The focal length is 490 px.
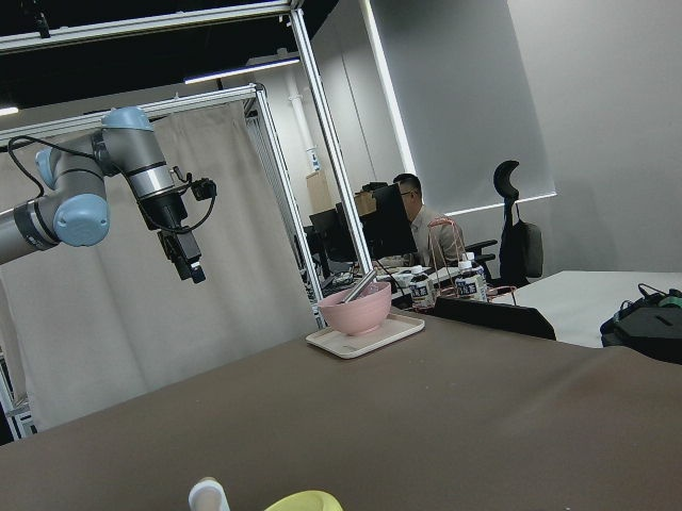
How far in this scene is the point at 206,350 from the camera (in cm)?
188.6

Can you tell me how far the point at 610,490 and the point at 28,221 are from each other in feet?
2.50

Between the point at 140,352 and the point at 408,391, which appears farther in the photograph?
the point at 140,352

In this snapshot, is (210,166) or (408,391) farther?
(210,166)

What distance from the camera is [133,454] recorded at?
2.884 feet

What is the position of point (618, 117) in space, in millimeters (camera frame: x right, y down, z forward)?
(1486, -735, 2646)

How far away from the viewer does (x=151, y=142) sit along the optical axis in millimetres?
820

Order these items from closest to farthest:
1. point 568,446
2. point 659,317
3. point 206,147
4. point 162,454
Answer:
point 568,446
point 659,317
point 162,454
point 206,147

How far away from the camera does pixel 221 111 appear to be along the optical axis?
1.98m

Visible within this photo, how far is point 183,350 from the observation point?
73.20 inches

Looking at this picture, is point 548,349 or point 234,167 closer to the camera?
point 548,349

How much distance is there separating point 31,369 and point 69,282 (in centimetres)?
31.9

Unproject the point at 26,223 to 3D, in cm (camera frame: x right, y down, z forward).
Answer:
(-43.9, -4.3, 68.2)

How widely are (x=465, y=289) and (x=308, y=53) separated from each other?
0.82 m

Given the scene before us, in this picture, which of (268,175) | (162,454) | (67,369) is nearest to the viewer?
(162,454)

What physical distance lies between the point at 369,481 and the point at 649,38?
2.68 meters

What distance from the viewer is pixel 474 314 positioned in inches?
41.61

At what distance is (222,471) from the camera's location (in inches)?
27.96

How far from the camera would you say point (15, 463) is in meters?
1.02

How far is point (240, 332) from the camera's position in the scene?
1.93 m

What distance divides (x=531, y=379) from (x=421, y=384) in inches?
7.02

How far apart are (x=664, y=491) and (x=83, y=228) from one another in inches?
28.69

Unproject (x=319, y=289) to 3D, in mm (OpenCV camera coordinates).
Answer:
(-98, 149, 2088)
